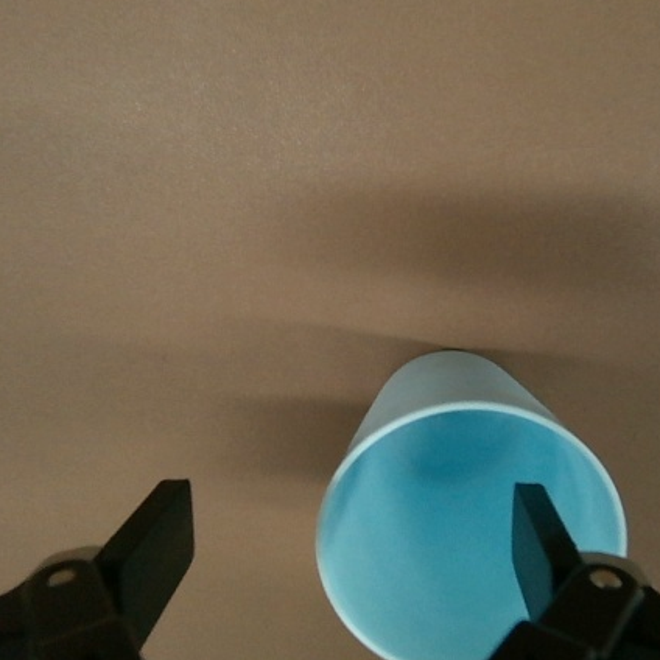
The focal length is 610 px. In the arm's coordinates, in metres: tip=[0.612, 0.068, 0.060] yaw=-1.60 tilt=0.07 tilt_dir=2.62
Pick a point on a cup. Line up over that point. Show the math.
Cup: pixel (413, 544)
Where the gripper would land: (351, 522)
Gap right in the picture ≈ 0.017 m
Gap up in the picture ≈ -0.022 m
Picture right, in the arm's axes = (cos(yaw), sin(yaw)) = (cos(-1.60), sin(-1.60)) = (-0.029, -1.000)
Picture up, in the arm's axes = (-sin(yaw), cos(yaw)) = (1.000, -0.029)
Move = gap right * picture right + gap up * picture up = 0.017 * (-0.029, -1.000) + (-0.022) * (1.000, -0.029) = (-0.022, -0.016) m
New position = tip + move = (0.612, 0.068) + (-0.022, -0.016) = (0.590, 0.052) m
Distance to move = sqrt((-0.022)^2 + (-0.016)^2) = 0.027 m
Lined up to begin with (within 0.02 m)? 0.027 >= 0.02, so no
